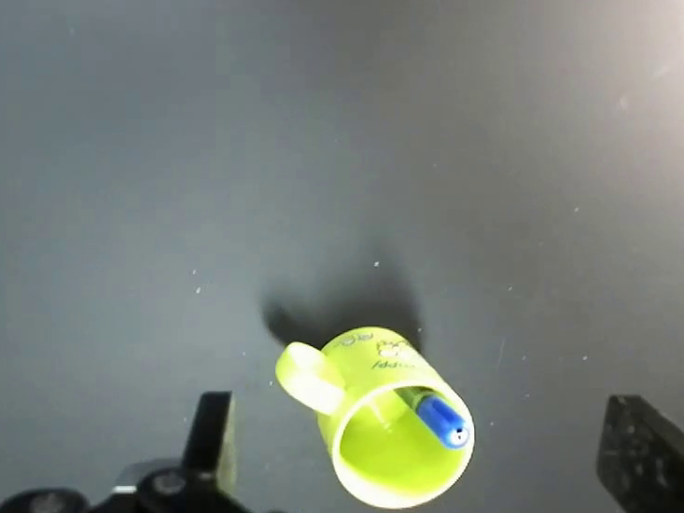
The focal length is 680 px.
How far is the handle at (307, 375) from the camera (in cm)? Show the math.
Real size ≈ 4.7 cm
Opposite edges: (280, 355), (342, 401)
Size in the image = √((342 - 280)² + (401 - 355)²) = 77 px
Depth = focal length · real size / size in the image = 680 · 4.7 / 77 = 41.5 cm
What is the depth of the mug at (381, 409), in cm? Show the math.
Real size ≈ 12.1 cm
Opposite edges: (337, 337), (435, 497)
Size in the image = √((435 - 337)² + (497 - 337)²) = 188 px
Depth = focal length · real size / size in the image = 680 · 12.1 / 188 = 43.8 cm
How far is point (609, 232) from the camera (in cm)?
48.1
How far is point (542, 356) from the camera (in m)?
0.509
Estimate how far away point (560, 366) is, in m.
0.514
